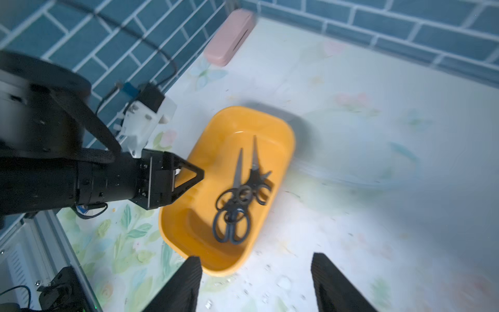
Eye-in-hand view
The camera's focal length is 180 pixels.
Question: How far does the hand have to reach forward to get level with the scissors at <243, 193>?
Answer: roughly 20.0 centimeters

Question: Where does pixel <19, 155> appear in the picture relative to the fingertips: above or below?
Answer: above

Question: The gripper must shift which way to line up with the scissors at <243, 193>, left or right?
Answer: left

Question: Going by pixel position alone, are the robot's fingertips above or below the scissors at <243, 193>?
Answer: below

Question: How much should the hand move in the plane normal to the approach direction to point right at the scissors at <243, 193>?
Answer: 1.6 centimeters to the left / 10.7 centimeters down

